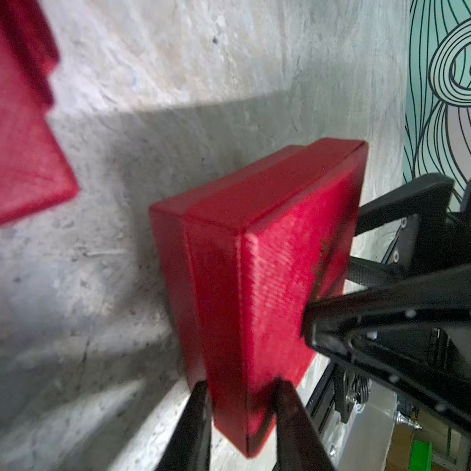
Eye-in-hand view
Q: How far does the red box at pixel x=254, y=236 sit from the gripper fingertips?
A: 0.063 m
